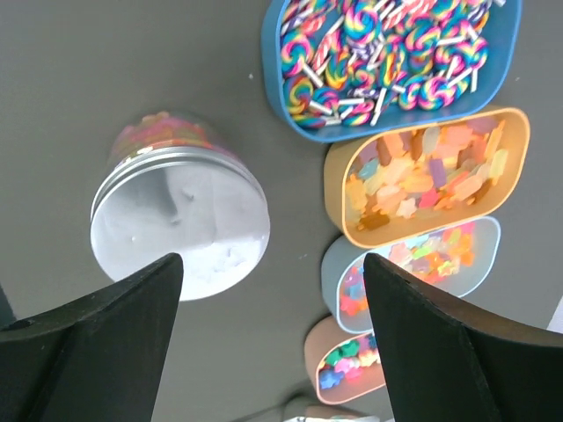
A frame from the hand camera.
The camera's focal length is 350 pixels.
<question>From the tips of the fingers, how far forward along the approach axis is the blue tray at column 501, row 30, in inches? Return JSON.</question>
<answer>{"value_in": 7.5}</answer>
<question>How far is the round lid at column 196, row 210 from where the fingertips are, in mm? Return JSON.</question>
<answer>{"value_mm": 43}</answer>
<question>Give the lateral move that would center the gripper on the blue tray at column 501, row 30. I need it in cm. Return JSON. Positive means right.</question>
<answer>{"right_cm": 17.1}</answer>
